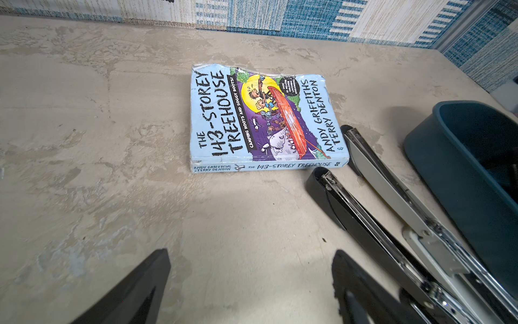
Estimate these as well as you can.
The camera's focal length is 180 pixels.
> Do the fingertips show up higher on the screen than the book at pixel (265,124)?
no
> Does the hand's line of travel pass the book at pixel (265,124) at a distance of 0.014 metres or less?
no
